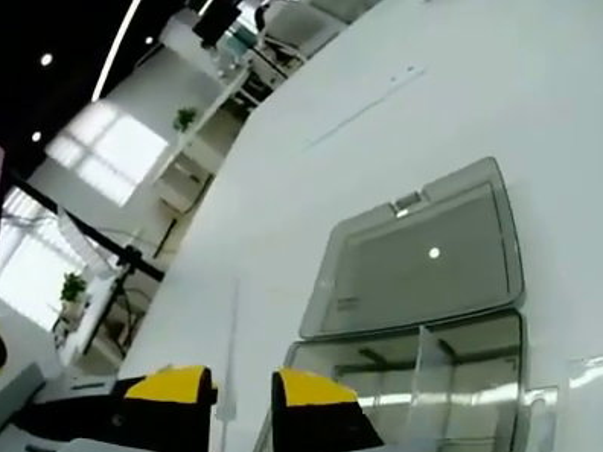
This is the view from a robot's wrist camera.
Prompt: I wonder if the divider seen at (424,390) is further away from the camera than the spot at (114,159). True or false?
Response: False.

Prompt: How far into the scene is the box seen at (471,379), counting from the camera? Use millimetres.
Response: 155 mm.

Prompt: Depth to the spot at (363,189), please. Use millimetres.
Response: 358 mm.

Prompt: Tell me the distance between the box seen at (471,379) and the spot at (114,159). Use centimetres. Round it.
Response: 537 cm.

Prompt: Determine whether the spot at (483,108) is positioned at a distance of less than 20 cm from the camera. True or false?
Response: False.

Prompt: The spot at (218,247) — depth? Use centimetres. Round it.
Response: 60 cm.

